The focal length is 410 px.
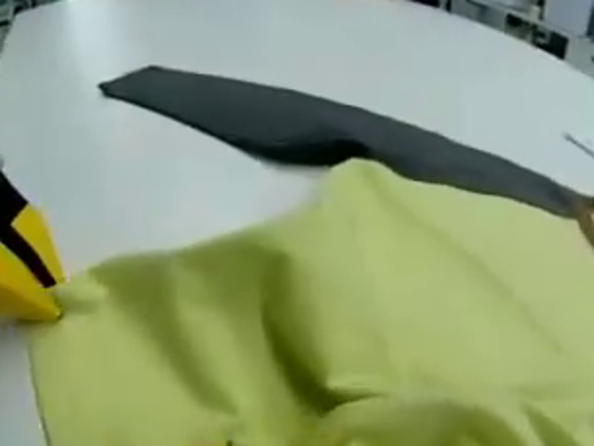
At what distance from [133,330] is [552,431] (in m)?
0.178

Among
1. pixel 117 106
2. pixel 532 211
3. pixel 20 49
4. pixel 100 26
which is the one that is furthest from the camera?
pixel 100 26

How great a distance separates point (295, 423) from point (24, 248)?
0.446ft

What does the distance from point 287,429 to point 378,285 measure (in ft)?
0.289

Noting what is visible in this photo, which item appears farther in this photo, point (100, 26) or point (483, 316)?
point (100, 26)

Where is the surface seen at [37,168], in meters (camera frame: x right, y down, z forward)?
(-0.187, -0.045, 0.258)

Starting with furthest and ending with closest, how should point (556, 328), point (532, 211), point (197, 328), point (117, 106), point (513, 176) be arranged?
1. point (117, 106)
2. point (513, 176)
3. point (532, 211)
4. point (556, 328)
5. point (197, 328)

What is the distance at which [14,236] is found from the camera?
0.151 meters

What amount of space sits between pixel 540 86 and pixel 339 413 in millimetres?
643

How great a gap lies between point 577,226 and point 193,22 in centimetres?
65.8

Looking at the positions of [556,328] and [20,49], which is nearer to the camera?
[556,328]

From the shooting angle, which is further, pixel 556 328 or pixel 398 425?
pixel 556 328

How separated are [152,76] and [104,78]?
62mm

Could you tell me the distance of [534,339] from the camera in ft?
0.560

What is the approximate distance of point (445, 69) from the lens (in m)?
0.521

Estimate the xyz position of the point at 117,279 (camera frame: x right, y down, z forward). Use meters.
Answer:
(-0.077, 0.024, 0.165)

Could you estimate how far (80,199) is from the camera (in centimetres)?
23.1

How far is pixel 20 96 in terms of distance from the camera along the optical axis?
384mm

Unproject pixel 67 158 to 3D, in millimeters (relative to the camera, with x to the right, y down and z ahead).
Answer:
(-168, -51, 270)

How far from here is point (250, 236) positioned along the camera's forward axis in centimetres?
14.5

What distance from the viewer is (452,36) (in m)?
0.748

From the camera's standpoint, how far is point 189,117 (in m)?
0.323

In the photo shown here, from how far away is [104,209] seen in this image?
0.225 meters
